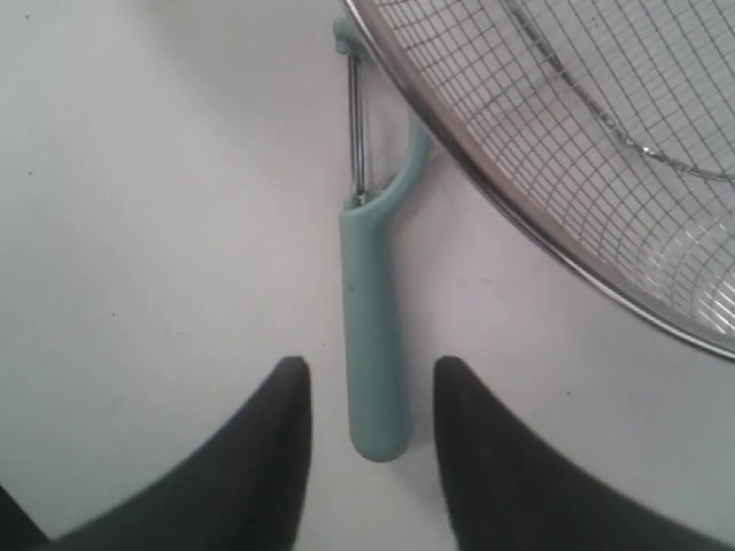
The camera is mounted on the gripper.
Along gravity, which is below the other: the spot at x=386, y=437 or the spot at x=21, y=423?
It's the spot at x=21, y=423.
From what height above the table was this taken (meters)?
It's 0.21 metres up.
